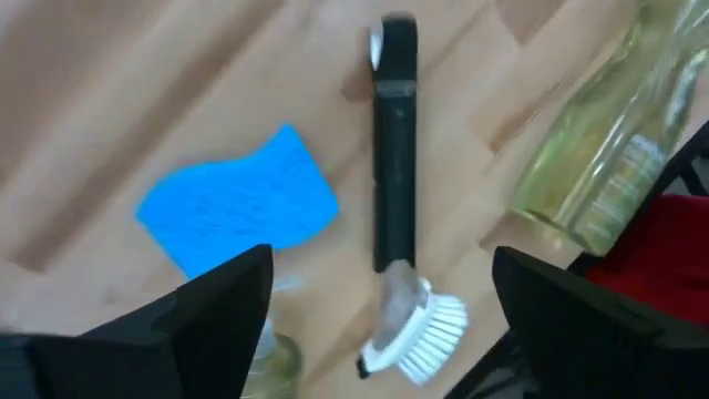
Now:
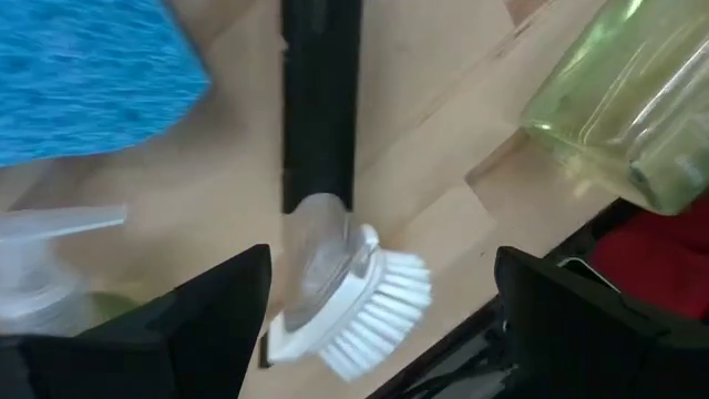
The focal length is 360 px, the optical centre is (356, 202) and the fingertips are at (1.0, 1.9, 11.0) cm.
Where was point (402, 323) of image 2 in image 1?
[451, 338]
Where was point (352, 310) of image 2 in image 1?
[418, 333]
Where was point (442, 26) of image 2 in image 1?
[454, 162]
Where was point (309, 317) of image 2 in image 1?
[391, 340]
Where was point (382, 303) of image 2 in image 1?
[437, 326]
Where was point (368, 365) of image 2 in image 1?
[431, 370]
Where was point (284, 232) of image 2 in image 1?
[373, 286]
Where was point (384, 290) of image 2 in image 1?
[437, 317]
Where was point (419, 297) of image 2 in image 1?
[460, 321]
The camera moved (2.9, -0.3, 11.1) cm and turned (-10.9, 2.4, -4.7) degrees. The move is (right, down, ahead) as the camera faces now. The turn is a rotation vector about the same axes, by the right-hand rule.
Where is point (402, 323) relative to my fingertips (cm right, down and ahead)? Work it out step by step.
Same point in image 1: (451, 338)
Lens distortion: small
Corrected for the turn = (451, 338) rotated by (10.9, -2.4, 4.7) degrees = (423, 269)
Disparity in y = 269 − 323 = -54 px
Pixels from centre = 269 − 202 = 67 px
Depth = (focal length × move down − pixels from centre × move ahead) / disparity = (360 × (-0.3) − 67 × 11.1) / (-54) = (-108 − 743.7) / (-54) = -851.7 / (-54) = 15.8 cm
Right of the camera = (x − centre x) × depth / focal length = (402 − 356) × 15.8 / 360 = 2.0 cm
Down from the camera = (y − centre y) × depth / focal length = (323 − 202) × 15.8 / 360 = 5.3 cm
Offset = (right, down, depth) − fingertips = (2.0, 5.3, 15.8) − (1.0, 1.9, 11.0) = (1.0, 3.4, 4.8) cm
Between the fingers? no
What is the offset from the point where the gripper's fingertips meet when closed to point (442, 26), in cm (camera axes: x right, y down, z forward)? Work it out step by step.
Same point in image 1: (454, 162)
Lens distortion: small
Corrected for the turn = (454, 162) rotated by (10.9, -2.4, 4.7) degrees = (447, 99)
Disparity in y = 99 − 26 = 73 px
Pixels from centre = 99 − 202 = -103 px
Depth = (focal length × move down − pixels from centre × move ahead) / disparity = (360 × (-0.3) − (-103) × 11.1) / 73 = (-108 − (-1143.3)) / 73 = 1035.3 / 73 = 14.2 cm
Right of the camera = (x − centre x) × depth / focal length = (442 − 356) × 14.2 / 360 = 3.4 cm
Down from the camera = (y − centre y) × depth / focal length = (26 − 202) × 14.2 / 360 = -6.9 cm
Offset = (right, down, depth) − fingertips = (3.4, -6.9, 14.2) − (1.0, 1.9, 11.0) = (2.4, -8.8, 3.2) cm
Between the fingers? no
